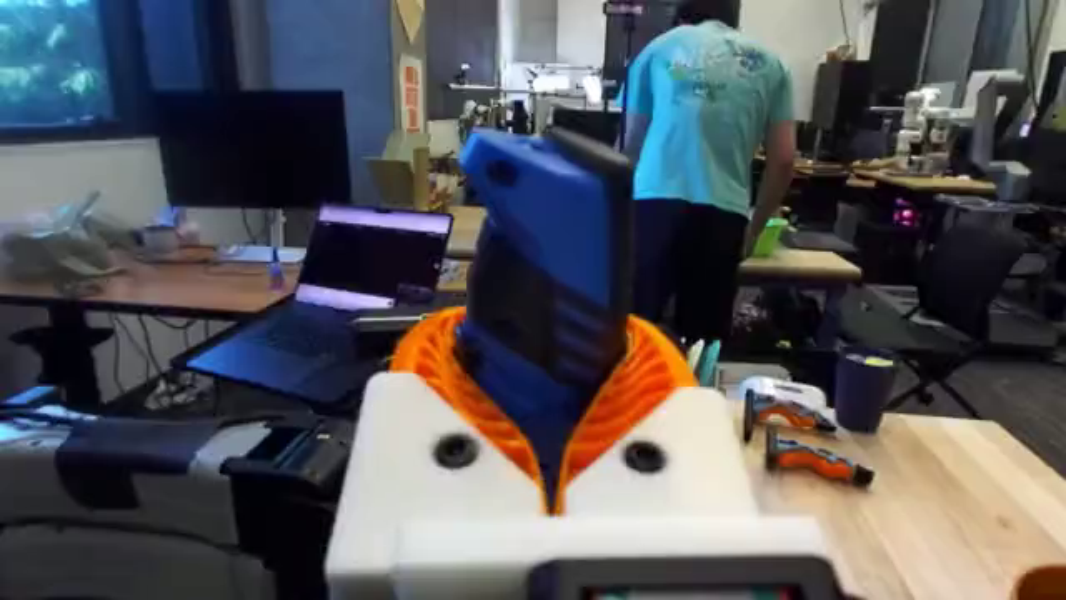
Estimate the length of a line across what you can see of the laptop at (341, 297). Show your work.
True size ≈ 37.9 cm
Edges: (263, 387), (417, 212)
Size in pixels = √((417 − 263)² + (387 − 212)²) = 233 px
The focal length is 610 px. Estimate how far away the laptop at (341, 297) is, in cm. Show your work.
Depth = focal length × true size ÷ size in pixels = 610 × 37.9 ÷ 233 = 99.2 cm
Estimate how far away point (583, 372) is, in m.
0.16
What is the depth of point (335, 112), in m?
1.62
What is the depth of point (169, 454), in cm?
34.7
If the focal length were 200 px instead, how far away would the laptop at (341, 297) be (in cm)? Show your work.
Depth = focal length × true size ÷ size in pixels = 200 × 37.9 ÷ 233 = 32.5 cm
